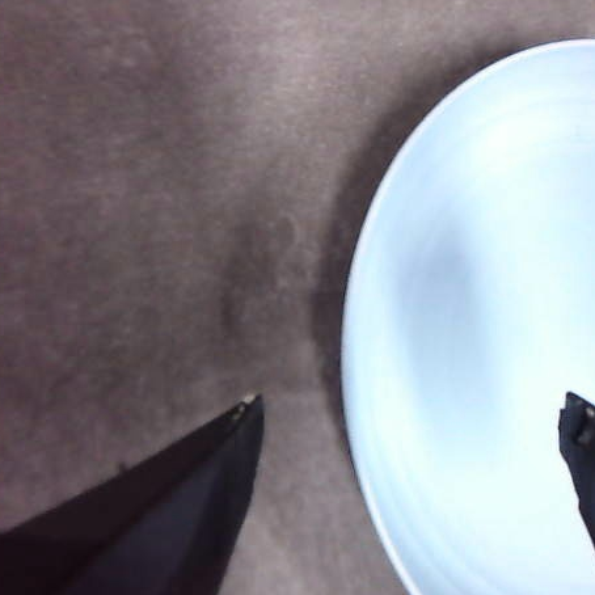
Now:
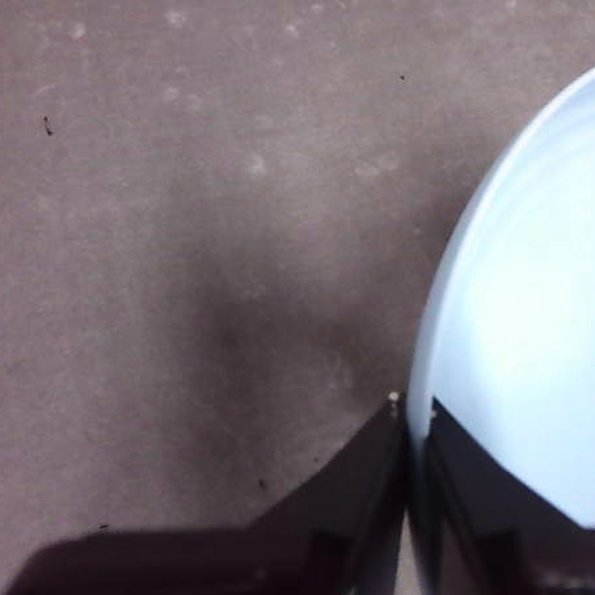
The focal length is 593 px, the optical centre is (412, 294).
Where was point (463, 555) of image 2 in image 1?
on the gripper
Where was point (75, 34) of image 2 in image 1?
out of view
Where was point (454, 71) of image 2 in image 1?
out of view
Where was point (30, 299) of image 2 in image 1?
out of view
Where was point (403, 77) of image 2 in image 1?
out of view
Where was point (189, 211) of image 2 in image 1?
out of view
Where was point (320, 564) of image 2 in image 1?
on the gripper
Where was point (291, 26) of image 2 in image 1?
out of view
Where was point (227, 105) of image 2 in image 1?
out of view
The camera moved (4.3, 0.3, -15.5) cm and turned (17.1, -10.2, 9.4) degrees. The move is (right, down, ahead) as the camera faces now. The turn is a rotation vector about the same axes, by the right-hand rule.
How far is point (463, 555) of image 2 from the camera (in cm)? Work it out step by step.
Match in image 1: it moves with the camera, so can't triangulate
Depth by eye ≈ 8.0 cm
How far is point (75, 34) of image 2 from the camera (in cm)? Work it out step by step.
Match in image 1: out of view, so can't triangulate
Depth by eye ≈ 41.2 cm
